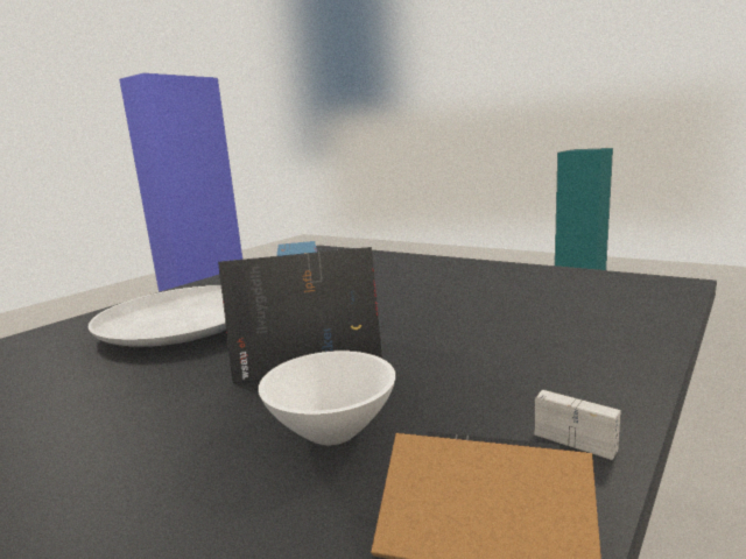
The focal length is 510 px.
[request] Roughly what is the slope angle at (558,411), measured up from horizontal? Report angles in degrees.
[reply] about 90°
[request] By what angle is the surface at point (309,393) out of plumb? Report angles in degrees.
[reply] about 39°
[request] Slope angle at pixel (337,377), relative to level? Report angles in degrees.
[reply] about 55°
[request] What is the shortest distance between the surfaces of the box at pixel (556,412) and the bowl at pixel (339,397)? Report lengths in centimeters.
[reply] about 11.9 centimetres
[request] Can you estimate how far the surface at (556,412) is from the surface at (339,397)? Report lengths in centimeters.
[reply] about 19.8 centimetres
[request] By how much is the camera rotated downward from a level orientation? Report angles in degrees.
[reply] about 15°
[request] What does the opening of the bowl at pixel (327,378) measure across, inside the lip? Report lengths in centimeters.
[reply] about 11.1 centimetres
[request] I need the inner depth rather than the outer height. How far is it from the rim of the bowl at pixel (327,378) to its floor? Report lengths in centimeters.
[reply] about 4.4 centimetres
